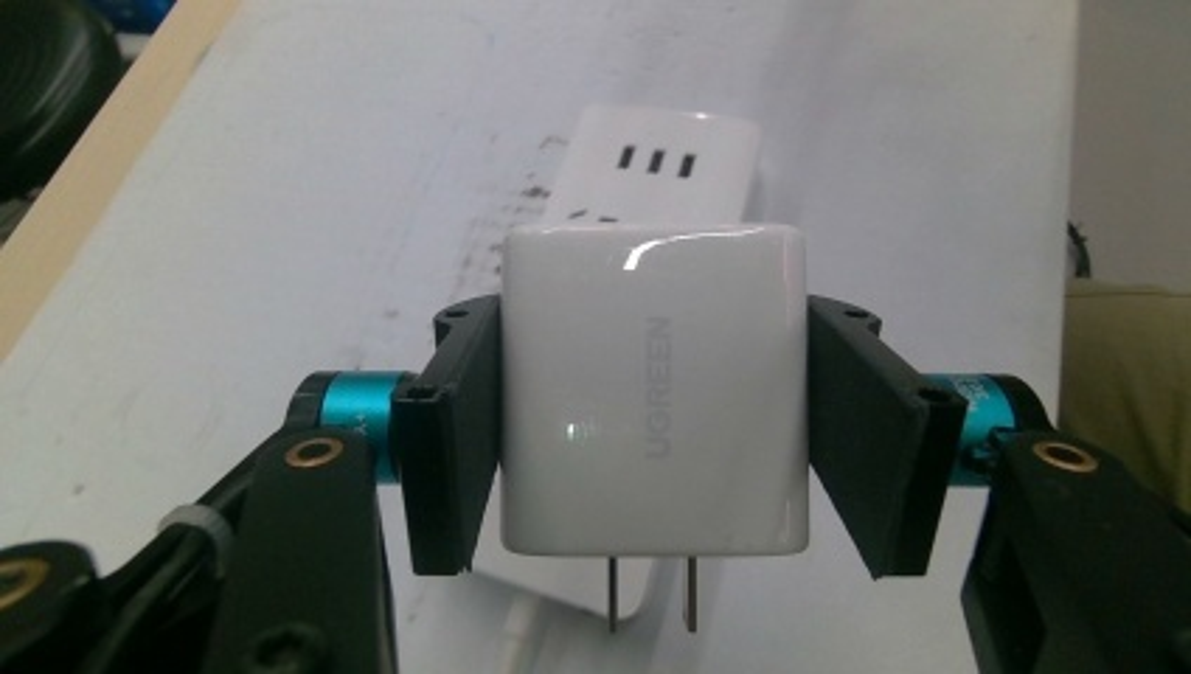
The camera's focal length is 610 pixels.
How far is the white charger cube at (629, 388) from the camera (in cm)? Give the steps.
Physical span ≈ 4.2 cm
Edges: (507, 388), (804, 388)
Apparent span = 804 - 507 = 297 px
Distance from the camera = focal length * physical span / apparent span = 610 * 4.2 / 297 = 8.6 cm
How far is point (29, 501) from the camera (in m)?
0.296
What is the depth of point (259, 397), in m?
0.295
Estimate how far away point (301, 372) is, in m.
0.297
